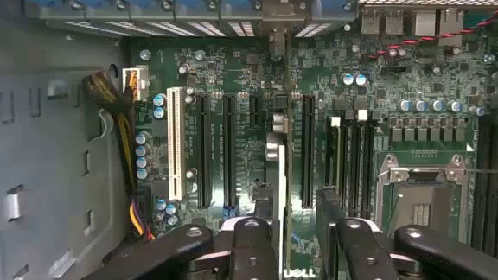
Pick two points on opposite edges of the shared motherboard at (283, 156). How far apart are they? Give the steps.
True size ≈ 27.7 cm
Edge pixels: (136, 172), (481, 136)
Size in pixels = √((481 - 136)² + (172 - 136)²) = 347 px
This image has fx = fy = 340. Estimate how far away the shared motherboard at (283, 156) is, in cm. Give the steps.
Depth = focal length × true size / size in pixels = 340 × 27.7 / 347 = 27.1 cm
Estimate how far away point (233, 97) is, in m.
0.26
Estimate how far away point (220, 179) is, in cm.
27.0
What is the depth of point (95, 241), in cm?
22.0
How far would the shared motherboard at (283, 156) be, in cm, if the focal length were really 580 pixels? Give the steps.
Depth = focal length × true size / size in pixels = 580 × 27.7 / 347 = 46.3 cm
